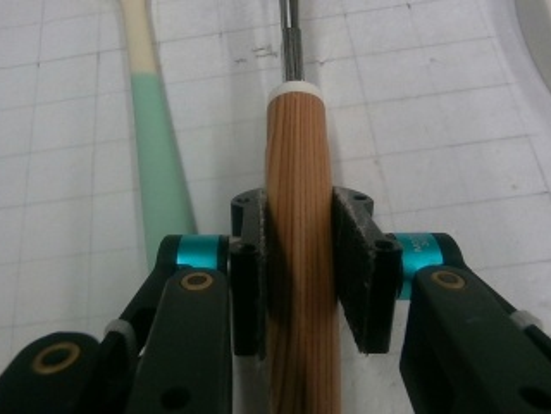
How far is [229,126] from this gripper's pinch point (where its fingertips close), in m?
0.042

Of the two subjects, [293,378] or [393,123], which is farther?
[393,123]

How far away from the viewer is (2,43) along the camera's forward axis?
0.475ft

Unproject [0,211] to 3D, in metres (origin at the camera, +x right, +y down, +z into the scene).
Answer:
(-0.093, 0.001, 0.122)

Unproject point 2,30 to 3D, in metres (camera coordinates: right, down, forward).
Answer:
(-0.112, -0.072, 0.147)

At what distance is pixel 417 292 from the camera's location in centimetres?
6.6

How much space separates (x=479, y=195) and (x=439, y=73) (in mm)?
45

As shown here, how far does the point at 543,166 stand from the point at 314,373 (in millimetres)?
98

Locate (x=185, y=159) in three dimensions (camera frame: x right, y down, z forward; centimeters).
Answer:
(-3.0, -1.6, 12.4)

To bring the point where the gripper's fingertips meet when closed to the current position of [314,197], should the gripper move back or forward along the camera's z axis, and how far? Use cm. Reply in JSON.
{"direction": "back", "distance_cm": 2.9}

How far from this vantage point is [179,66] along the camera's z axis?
13.6cm

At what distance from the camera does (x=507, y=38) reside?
0.132 metres

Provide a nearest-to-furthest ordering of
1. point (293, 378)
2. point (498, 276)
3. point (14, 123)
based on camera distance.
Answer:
point (293, 378)
point (498, 276)
point (14, 123)

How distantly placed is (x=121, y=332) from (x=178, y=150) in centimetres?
7.8

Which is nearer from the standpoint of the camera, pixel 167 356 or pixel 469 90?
pixel 167 356

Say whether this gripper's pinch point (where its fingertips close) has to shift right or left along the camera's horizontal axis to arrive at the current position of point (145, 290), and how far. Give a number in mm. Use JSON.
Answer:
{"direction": "left", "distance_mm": 28}

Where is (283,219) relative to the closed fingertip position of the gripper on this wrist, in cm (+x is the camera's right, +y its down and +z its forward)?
(-0.3, -0.3, -3.0)

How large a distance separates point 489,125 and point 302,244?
0.274 feet

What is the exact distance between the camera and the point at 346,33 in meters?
0.137

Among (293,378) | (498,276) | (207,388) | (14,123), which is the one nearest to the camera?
(207,388)

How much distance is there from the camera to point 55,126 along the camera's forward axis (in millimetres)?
131

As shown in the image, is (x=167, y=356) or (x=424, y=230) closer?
(x=167, y=356)

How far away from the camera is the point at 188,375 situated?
0.046 meters

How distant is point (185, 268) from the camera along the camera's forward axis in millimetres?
73

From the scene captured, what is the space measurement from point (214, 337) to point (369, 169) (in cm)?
8.4

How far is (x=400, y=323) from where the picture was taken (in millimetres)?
92

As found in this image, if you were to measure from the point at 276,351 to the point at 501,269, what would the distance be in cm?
7.3
